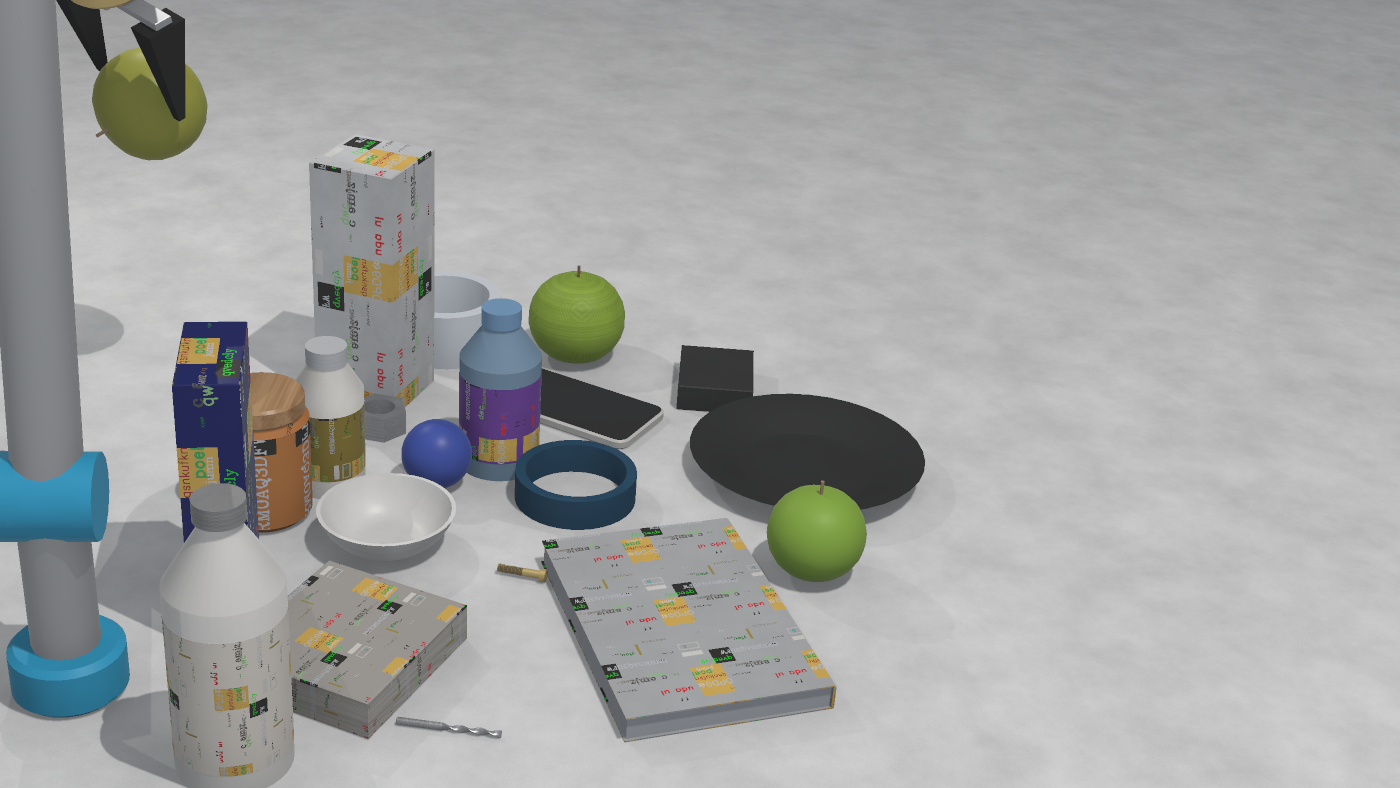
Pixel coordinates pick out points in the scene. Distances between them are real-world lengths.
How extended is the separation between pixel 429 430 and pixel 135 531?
0.720 ft

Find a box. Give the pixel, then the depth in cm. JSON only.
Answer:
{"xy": [365, 645], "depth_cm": 112.6}

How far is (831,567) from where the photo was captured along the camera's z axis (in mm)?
1246

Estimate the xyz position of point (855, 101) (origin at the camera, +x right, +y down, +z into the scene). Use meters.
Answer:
(0.193, -0.364, 2.228)

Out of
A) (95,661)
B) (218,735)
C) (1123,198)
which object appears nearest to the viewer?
(218,735)

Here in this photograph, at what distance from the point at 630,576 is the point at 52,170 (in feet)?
1.538

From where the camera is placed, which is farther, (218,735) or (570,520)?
(570,520)

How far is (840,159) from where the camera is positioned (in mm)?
2041

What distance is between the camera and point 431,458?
4.324ft

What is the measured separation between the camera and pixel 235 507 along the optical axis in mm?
973

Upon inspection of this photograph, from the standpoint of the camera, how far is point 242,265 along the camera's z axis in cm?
167.7

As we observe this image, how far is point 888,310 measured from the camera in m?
1.690

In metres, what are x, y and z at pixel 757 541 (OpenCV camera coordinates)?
(0.042, 0.109, 1.317)

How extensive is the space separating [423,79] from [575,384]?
32.23 inches

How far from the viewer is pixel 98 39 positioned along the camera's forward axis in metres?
1.322

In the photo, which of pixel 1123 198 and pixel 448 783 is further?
pixel 1123 198

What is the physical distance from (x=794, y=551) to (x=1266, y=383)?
58.7 centimetres

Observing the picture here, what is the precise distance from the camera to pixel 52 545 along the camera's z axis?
1043mm
